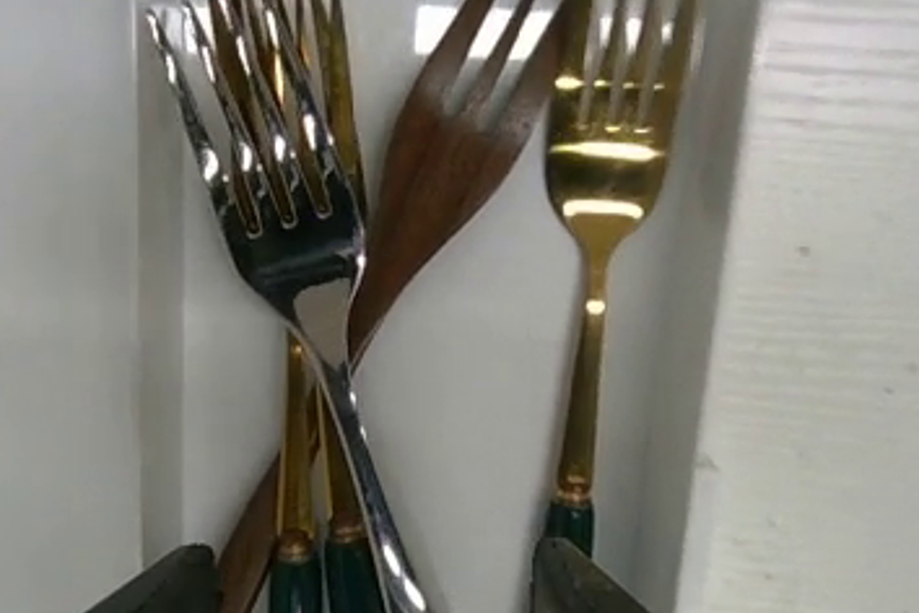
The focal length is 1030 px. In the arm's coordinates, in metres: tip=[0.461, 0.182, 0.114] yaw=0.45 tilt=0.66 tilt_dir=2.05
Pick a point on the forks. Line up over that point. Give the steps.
Forks: pixel (346, 409)
Where the gripper would land: (395, 452)
Error right in the image ≈ -0.009 m
Error up in the image ≈ 0.011 m
Image right, in the arm's axes = (cos(yaw), sin(yaw)) = (cos(0.45), sin(0.45)) = (0.900, 0.435)
Image up, in the arm's axes = (-sin(yaw), cos(yaw)) = (-0.435, 0.900)
Move = error right × image right + error up × image up = -0.009 × (0.900, 0.435) + 0.011 × (-0.435, 0.900) = (-0.013, 0.006) m
Goal = tip + move = (0.461, 0.182) + (-0.013, 0.006) = (0.448, 0.188) m
Length of the move = √((-0.013)² + 0.006²) = 0.014 m
Lined up to begin with (within 0.02 m)? 0.014 < 0.02, so yes
